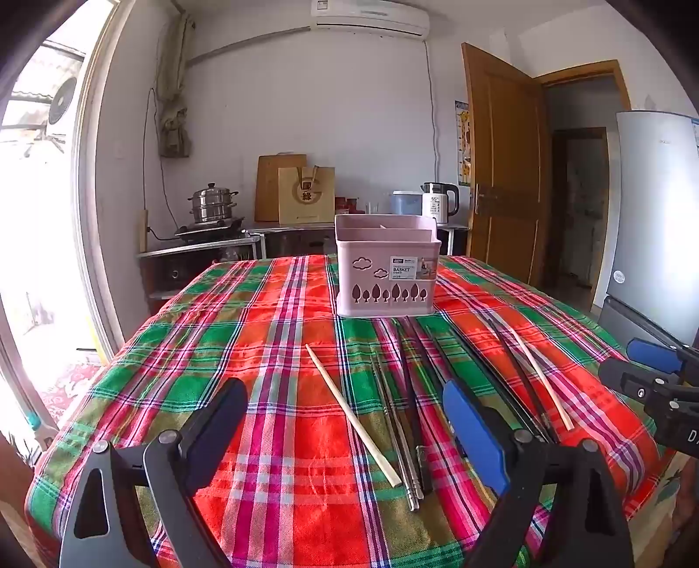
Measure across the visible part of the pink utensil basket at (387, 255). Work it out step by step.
Actual span: about 14.0 cm
Edge pixels: (338, 266), (437, 266)
Span in the image = 437 - 338 = 99 px
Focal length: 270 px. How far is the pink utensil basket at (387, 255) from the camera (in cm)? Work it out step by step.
Distance = focal length * actual span / span in the image = 270 * 14.0 / 99 = 38.2 cm
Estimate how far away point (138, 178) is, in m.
1.020
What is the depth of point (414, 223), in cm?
42.7
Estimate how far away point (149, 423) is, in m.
0.180
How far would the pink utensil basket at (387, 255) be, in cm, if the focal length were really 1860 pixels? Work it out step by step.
Distance = focal length * actual span / span in the image = 1860 * 14.0 / 99 = 263.0 cm
